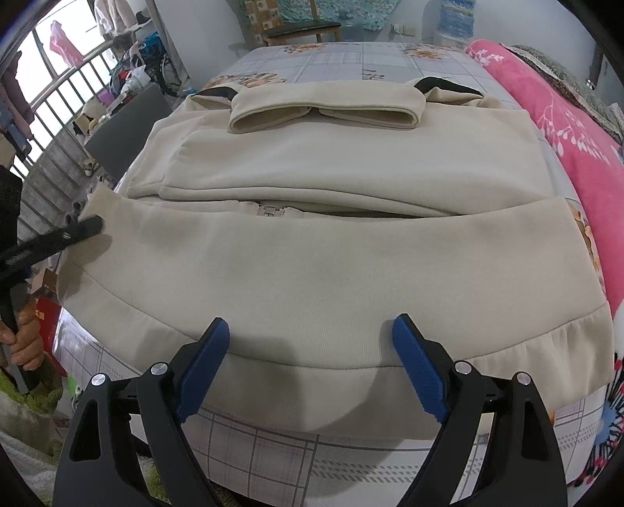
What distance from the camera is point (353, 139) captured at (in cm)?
18.1

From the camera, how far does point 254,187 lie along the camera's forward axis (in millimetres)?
163

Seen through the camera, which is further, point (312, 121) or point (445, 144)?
point (312, 121)

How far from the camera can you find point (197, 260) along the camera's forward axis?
0.494 ft

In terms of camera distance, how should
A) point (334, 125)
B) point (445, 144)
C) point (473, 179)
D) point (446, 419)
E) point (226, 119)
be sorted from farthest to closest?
point (226, 119) > point (334, 125) > point (445, 144) > point (473, 179) > point (446, 419)

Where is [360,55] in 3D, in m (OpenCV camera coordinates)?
(0.100, -0.392, 0.334)

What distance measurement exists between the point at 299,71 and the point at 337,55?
0.368 feet

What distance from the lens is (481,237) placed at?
0.395 feet

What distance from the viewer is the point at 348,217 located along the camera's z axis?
15.1cm

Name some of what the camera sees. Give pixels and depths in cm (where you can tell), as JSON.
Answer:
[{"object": "pink blanket", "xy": [577, 155]}, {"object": "wooden chair", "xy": [300, 29]}, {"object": "large beige zip jacket", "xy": [332, 249], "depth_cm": 13.8}, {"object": "bed", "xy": [351, 58], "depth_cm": 32.7}, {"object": "grey board", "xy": [124, 132], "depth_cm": 92.4}]

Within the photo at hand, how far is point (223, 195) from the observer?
0.560 feet

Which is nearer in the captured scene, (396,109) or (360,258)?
(360,258)

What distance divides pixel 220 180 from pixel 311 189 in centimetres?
7.9

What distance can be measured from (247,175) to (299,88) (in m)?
0.120

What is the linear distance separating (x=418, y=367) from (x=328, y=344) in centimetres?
4.8

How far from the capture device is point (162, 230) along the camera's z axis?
16.7cm

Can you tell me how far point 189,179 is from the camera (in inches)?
7.36

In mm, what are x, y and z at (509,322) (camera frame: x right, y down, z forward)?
(115, 37, 98)
